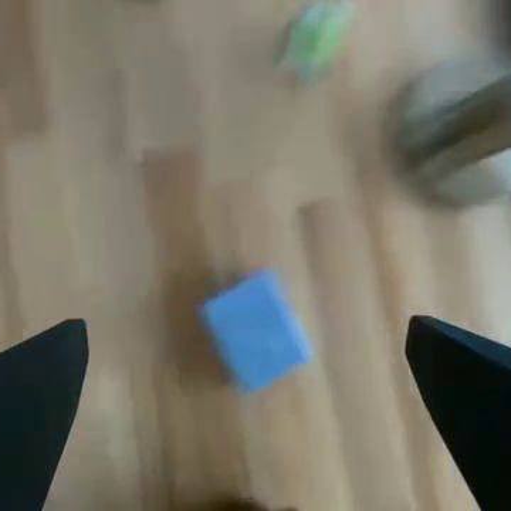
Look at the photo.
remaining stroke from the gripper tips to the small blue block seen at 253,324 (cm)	12.4
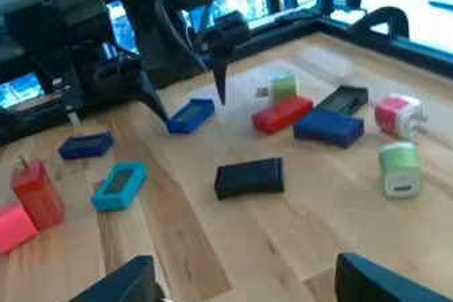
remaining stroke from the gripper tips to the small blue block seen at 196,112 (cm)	44.6
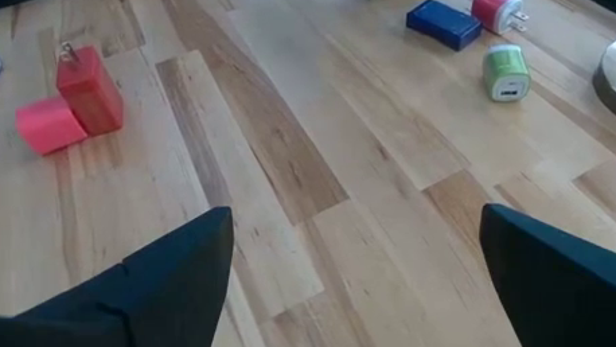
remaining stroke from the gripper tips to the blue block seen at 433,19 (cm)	31.9
